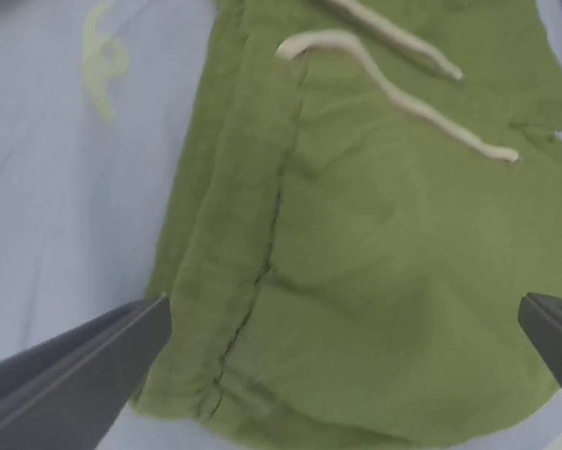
[request] What is the depth value of the point at [60, 134]?
[reply] 14.2 cm from the camera.
[request] depth of the point at [514, 167]
[reply] It's 30.4 cm away.
[request] Need depth of the point at [424, 104] from the camera.
[reply] I'd estimate 23.4 cm.
[request] depth of the point at [125, 1]
[reply] Around 15.2 cm.
[request] How far is the point at [56, 226] from me, looking through this camera?
[reply] Looks like 14.2 cm.
